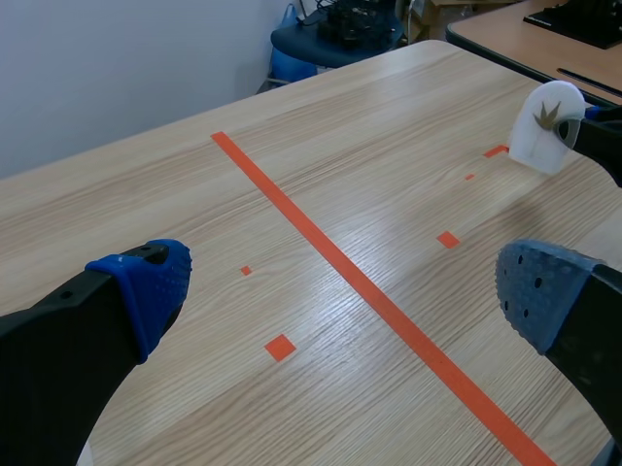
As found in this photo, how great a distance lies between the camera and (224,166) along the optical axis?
1.608 feet

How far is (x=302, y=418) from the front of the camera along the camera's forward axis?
0.954 ft

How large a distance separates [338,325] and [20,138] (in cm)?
77.8

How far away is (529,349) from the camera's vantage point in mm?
332

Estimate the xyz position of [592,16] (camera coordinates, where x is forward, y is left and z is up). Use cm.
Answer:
(84.5, -61.9, 50.0)

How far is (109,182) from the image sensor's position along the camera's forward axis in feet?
1.53

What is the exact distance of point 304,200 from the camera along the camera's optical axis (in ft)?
1.48

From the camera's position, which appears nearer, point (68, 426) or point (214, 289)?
point (68, 426)

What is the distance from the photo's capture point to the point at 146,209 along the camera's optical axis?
436mm

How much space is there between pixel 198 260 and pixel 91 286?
317mm

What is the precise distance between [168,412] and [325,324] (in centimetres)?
14.4

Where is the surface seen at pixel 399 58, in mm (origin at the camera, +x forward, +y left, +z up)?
(708, -159, 340)

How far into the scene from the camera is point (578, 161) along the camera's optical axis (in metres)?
0.51

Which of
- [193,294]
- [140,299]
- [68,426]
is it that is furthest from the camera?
[193,294]

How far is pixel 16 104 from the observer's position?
724 millimetres

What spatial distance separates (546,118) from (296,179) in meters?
0.28

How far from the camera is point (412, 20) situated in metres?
2.35

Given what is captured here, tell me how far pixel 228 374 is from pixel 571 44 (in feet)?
3.09

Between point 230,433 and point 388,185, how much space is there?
0.32 m

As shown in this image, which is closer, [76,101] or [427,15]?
[76,101]

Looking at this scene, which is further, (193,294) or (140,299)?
(193,294)

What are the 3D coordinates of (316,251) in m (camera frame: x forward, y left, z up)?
(0.400, -0.002, -0.012)

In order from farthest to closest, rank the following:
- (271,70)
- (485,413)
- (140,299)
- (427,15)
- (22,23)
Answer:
(427,15) → (271,70) → (22,23) → (485,413) → (140,299)
